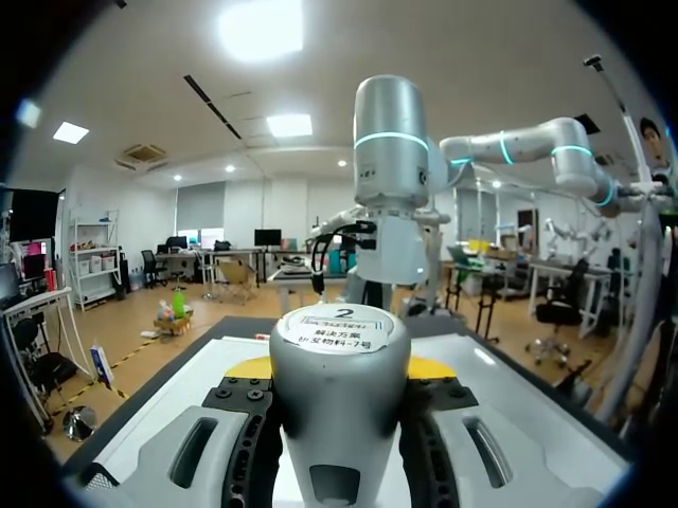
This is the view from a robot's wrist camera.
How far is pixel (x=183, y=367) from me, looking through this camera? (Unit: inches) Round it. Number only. 12
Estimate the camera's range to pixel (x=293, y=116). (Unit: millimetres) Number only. 2437
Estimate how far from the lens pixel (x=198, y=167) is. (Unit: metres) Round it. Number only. 3.60
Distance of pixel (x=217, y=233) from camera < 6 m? yes
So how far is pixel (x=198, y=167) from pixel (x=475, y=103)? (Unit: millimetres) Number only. 4874
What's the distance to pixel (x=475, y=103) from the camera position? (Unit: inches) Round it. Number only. 71
